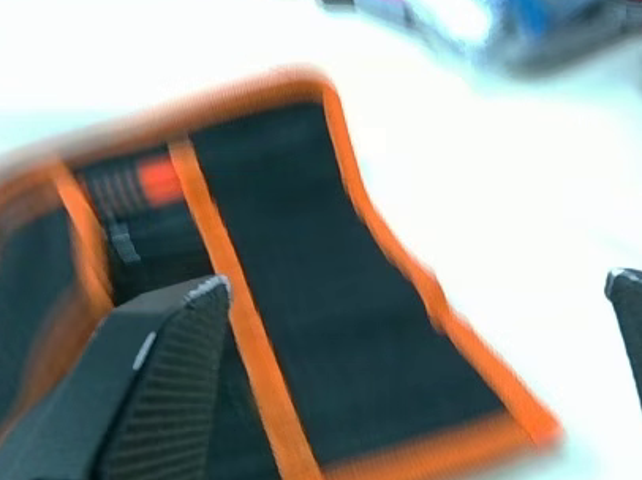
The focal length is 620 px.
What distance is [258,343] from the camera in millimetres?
194

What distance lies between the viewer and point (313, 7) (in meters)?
0.580

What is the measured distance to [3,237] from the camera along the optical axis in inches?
9.45

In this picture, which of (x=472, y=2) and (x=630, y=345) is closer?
(x=630, y=345)

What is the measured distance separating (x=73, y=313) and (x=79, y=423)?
0.144m

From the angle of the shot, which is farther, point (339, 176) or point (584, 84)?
point (584, 84)

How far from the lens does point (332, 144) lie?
0.266 m

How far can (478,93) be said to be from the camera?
384 millimetres

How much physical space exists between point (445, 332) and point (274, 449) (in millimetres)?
65

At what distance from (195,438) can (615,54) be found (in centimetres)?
44.9

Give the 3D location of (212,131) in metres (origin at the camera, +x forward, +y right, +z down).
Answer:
(0.266, -0.045, -0.046)

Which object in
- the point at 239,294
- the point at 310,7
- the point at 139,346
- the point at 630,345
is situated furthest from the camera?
the point at 310,7

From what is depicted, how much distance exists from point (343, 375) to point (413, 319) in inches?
1.25

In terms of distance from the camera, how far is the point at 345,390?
6.95 inches

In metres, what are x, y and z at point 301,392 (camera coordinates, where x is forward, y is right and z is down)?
(0.177, -0.006, 0.044)

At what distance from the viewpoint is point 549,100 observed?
1.216ft

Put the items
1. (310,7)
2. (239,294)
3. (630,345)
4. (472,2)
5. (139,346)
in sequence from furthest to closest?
(310,7) → (472,2) → (239,294) → (630,345) → (139,346)

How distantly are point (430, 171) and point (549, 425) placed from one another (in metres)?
0.158

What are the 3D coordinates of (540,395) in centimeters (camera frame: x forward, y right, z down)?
(17.7, 6.4, 4.6)

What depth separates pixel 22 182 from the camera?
0.850ft

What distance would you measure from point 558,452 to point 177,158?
0.594ft

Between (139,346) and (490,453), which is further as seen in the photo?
(490,453)

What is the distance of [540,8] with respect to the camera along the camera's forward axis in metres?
0.377
